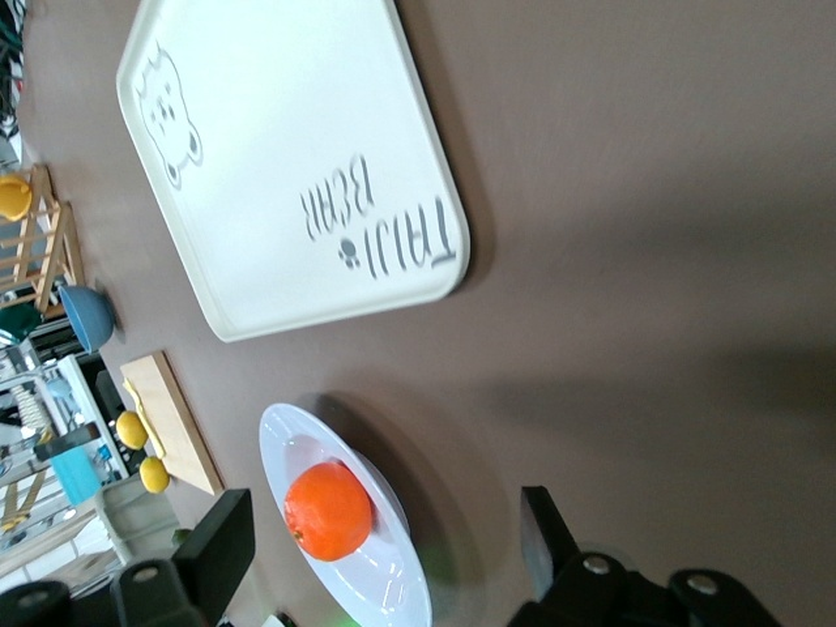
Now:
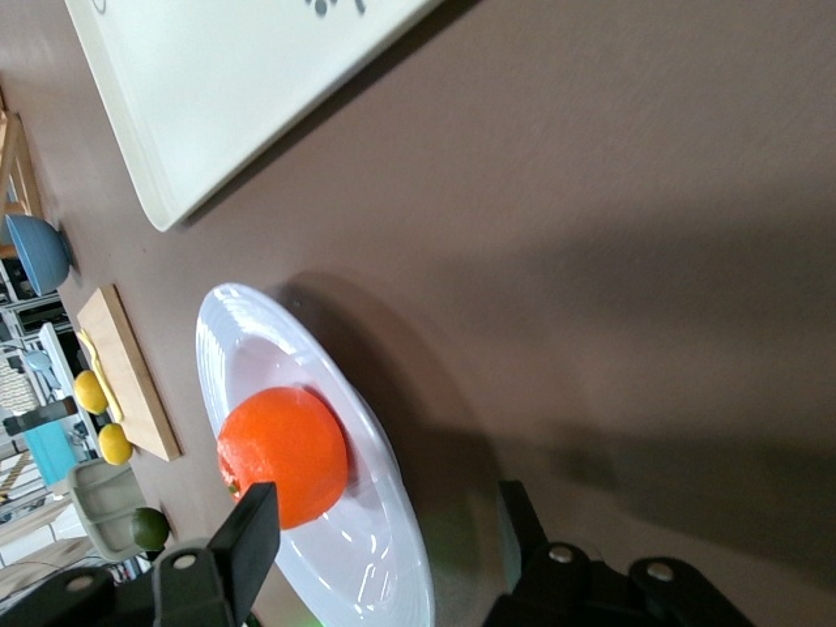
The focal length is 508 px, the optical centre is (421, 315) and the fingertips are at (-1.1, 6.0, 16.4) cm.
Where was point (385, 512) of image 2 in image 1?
[398, 546]
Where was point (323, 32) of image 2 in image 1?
[352, 277]
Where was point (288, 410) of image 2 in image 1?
[331, 484]
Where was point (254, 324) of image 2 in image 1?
[302, 429]
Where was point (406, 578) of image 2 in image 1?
[413, 589]
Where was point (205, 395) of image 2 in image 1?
[266, 467]
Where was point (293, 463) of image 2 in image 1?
[337, 519]
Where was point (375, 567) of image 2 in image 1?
[393, 582]
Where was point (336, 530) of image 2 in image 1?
[366, 559]
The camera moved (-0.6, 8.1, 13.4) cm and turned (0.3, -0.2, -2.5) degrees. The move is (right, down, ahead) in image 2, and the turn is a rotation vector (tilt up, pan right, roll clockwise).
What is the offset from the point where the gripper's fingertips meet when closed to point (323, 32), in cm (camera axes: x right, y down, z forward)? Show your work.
Match in image 1: (352, 277)
Lens distortion: small
Without the rotation = (352, 277) rotated by (-0.3, 0.2, 2.5) degrees = (355, 277)
Disparity in y = 277 − 32 = 245 px
Pixels from centre = 277 − 315 = -38 px
Depth = (focal length × move down − pixels from centre × move ahead) / disparity = (508 × 8.1 − (-38) × 13.4) / 245 = (4114.8 − (-509.2)) / 245 = 4624 / 245 = 18.9 cm
Right of the camera ≈ -3.7 cm
Down from the camera ≈ -10.7 cm
Offset = (right, down, depth) − fingertips = (-3.7, -10.7, 18.9) − (-1.1, 6.0, 16.4) = (-2.6, -16.7, 2.5) cm
Between the fingers? no
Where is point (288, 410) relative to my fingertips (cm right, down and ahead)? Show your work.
Match in image 1: (331, 484)
Lens distortion: small
Without the rotation = (331, 484) rotated by (-0.3, 0.2, 2.5) degrees = (325, 483)
Disparity in y = 483 − 410 = 73 px
Pixels from centre = 483 − 315 = 168 px
Depth = (focal length × move down − pixels from centre × move ahead) / disparity = (508 × 8.1 − 168 × 13.4) / 73 = (4114.8 − 2251.2) / 73 = 1863.6 / 73 = 25.5 cm
Right of the camera = (x − centre x) × depth / focal length = (288 − 421) × 25.5 / 508 = -6.7 cm
Down from the camera = (y − centre y) × depth / focal length = (410 − 315) × 25.5 / 508 = 4.8 cm
Offset = (right, down, depth) − fingertips = (-6.7, 4.8, 25.5) − (-1.1, 6.0, 16.4) = (-5.6, -1.2, 9.1) cm
Between the fingers? no
